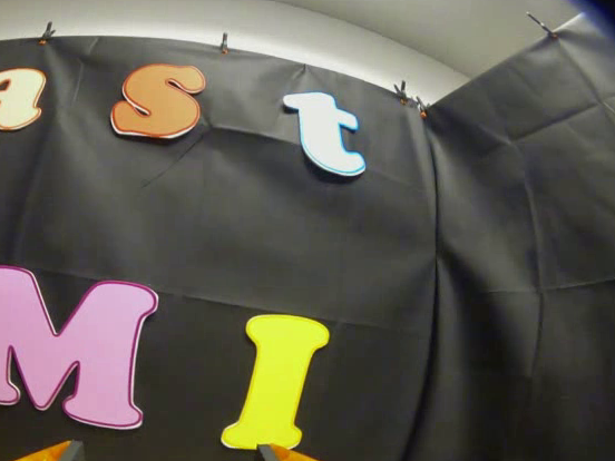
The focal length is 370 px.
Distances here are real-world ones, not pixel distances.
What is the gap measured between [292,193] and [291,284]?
209 mm

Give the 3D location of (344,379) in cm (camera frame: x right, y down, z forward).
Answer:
(9.3, 32.0, 65.2)

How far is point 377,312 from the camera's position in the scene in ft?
2.353

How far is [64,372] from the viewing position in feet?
1.495

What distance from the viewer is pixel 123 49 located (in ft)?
2.430

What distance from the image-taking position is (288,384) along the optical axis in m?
0.605

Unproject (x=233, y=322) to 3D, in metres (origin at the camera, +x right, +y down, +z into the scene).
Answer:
(-0.127, 0.184, 0.599)

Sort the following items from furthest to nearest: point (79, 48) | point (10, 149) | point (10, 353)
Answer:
point (79, 48) > point (10, 149) > point (10, 353)

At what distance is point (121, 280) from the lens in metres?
0.545

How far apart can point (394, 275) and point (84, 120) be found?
76.1 centimetres

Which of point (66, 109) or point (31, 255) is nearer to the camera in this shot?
point (31, 255)

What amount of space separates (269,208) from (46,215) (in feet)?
1.410

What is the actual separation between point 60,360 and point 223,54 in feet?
3.013

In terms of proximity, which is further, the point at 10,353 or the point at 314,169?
the point at 314,169

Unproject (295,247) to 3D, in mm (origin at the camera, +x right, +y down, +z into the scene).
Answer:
(-22, 37, 690)

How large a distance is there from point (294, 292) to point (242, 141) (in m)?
0.362

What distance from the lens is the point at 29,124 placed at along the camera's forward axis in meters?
0.567

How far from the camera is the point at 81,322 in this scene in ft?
1.620

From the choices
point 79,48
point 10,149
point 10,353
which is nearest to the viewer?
point 10,353

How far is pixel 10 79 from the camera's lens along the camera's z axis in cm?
57.8

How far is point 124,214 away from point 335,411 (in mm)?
599

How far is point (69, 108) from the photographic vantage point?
61.9cm
